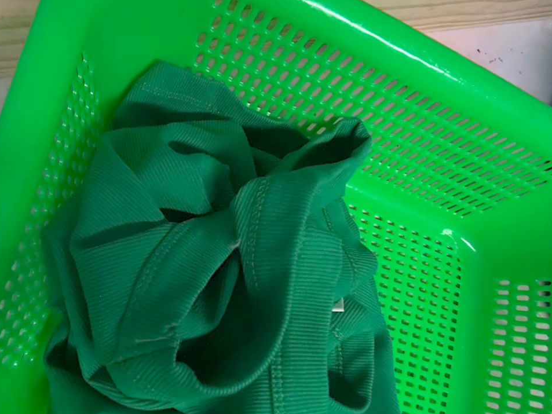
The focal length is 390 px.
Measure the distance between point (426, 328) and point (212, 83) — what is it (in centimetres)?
23.1

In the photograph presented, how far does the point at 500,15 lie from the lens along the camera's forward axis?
405 mm

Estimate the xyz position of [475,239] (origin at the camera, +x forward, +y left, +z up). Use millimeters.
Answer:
(348, -147, -26)

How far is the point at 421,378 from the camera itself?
314 millimetres

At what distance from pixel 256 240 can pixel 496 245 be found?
9.62 inches

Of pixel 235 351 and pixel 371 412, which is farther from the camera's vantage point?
pixel 371 412

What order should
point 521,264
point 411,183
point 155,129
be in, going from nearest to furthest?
point 155,129
point 411,183
point 521,264

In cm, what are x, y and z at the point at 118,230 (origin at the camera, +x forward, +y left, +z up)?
(15.2, 6.6, -0.9)

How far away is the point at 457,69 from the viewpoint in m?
0.231

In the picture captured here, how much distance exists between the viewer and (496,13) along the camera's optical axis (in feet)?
1.293

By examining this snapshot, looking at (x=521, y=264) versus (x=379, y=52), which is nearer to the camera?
(x=379, y=52)

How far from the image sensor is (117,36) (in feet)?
0.574

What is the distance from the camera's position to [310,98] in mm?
241

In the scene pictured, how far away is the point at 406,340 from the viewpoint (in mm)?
309

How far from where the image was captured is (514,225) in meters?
0.328

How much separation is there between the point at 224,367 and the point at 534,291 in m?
0.265

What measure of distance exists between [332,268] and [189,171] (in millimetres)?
76

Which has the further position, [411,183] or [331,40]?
[411,183]

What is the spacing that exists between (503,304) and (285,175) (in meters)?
0.238

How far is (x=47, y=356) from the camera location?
16.3cm

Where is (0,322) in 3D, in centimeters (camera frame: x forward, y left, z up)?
(12.2, 10.1, -4.0)

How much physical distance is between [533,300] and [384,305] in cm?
10.3

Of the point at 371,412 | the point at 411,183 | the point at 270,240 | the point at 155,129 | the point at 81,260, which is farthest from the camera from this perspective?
the point at 411,183
